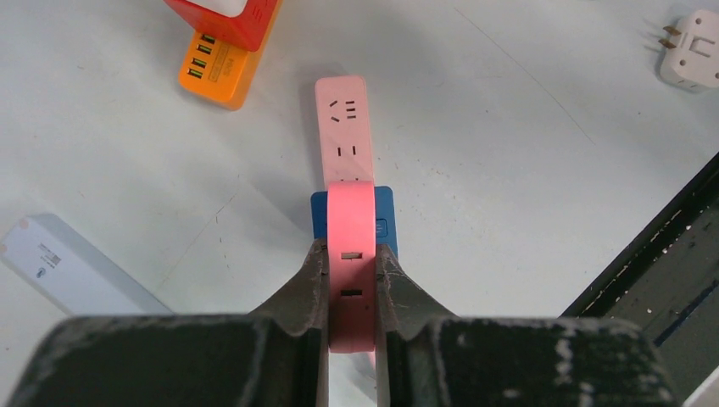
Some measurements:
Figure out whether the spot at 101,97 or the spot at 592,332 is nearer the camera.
the spot at 592,332
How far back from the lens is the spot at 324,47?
34.0 centimetres
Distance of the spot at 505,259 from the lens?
35.3 centimetres
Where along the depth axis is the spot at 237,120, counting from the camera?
34.0 centimetres
